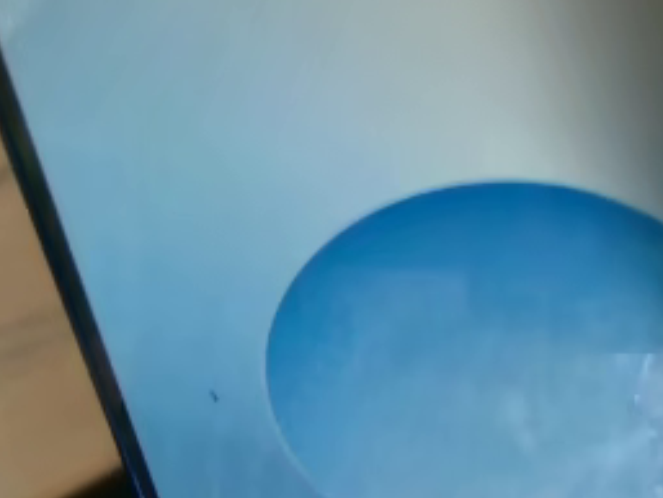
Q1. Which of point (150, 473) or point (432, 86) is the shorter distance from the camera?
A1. Point (432, 86).

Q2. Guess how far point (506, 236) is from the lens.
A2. 6.6 cm.

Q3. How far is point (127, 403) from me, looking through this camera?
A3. 8.3 cm.

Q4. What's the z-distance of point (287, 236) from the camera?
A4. 7.1 cm.

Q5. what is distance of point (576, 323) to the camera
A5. 6.9 cm.

